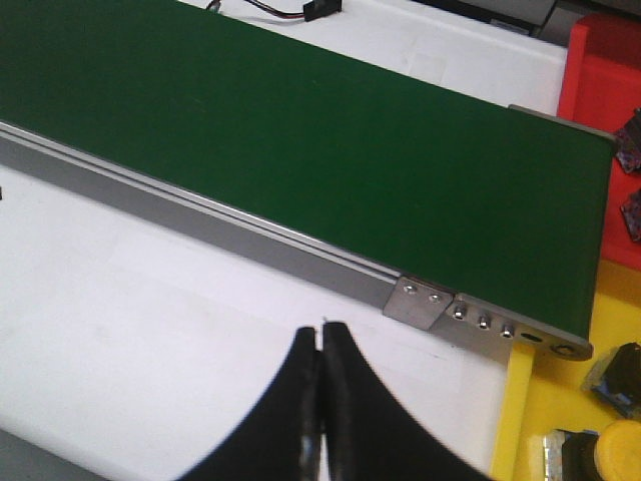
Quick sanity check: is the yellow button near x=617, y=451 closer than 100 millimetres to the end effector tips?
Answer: No
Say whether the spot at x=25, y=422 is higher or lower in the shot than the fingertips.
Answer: Lower
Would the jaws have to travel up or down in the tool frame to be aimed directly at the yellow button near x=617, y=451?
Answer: Down
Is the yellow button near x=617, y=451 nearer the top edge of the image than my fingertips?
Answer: No
